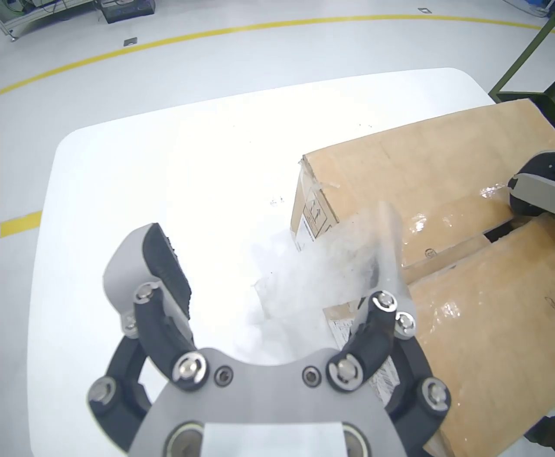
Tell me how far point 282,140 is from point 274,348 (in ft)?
1.16

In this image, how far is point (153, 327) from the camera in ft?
0.23

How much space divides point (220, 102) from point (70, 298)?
1.455 feet

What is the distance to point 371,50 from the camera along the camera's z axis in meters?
1.53

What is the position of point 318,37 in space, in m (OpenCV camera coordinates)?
(0.389, -1.556, 1.578)

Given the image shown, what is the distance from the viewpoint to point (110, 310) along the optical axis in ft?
0.93

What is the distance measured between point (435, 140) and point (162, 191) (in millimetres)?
383

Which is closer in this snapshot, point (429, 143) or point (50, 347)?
point (429, 143)

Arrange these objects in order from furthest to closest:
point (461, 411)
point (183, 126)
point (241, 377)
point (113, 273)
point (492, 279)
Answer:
1. point (183, 126)
2. point (492, 279)
3. point (461, 411)
4. point (113, 273)
5. point (241, 377)

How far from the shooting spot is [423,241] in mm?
152

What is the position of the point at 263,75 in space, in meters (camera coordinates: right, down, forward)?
(-0.043, -1.079, 1.402)

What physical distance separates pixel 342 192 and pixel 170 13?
2.74 meters

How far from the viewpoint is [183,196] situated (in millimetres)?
351

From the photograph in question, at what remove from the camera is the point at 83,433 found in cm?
22.7

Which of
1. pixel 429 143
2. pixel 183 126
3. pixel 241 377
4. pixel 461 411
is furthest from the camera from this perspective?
pixel 183 126

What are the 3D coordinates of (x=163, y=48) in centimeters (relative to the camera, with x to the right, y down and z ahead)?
(-84.7, -145.5, 154.5)

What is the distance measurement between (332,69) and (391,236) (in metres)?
1.80

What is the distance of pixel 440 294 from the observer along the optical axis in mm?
133

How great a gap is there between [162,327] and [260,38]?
2.17 metres

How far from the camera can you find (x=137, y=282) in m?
0.08

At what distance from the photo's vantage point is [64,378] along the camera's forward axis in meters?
0.25

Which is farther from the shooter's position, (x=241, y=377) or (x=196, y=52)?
(x=196, y=52)
